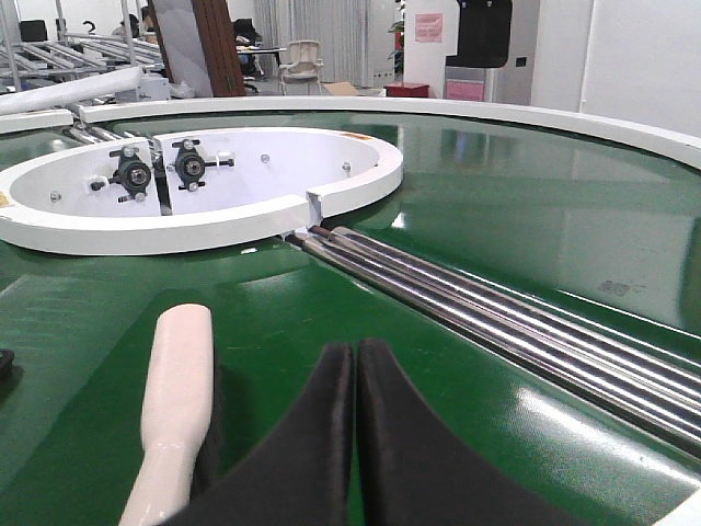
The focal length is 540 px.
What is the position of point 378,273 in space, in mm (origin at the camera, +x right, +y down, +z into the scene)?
(29, 31, 577)

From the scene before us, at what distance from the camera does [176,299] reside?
0.530 meters

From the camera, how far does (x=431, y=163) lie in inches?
40.06

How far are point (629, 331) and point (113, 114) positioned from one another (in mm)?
1459

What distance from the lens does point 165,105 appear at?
1597 millimetres

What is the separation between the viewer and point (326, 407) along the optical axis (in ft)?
0.289

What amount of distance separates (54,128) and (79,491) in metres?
1.363

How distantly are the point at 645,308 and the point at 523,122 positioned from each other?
96.2cm

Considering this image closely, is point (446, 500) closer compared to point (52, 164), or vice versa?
point (446, 500)

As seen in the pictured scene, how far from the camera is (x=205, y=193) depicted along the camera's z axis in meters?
1.160

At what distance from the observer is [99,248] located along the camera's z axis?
0.617m

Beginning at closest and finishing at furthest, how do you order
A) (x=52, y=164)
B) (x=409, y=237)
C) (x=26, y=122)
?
1. (x=409, y=237)
2. (x=52, y=164)
3. (x=26, y=122)

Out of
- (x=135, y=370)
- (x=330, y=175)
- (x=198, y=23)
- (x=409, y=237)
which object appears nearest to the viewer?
(x=135, y=370)

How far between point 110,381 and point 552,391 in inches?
12.81

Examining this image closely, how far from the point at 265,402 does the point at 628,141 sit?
1.002 metres

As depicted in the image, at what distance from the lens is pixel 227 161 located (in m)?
1.151

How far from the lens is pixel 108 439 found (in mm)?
354

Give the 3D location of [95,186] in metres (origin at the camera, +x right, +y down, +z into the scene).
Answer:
(-0.467, -0.105, 0.995)

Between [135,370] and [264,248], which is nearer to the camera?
[135,370]

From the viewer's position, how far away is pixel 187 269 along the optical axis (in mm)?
592

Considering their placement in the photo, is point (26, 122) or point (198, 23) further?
point (198, 23)

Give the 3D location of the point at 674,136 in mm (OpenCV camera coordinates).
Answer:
(606, -203, 1029)

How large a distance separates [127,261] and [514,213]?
0.497 metres
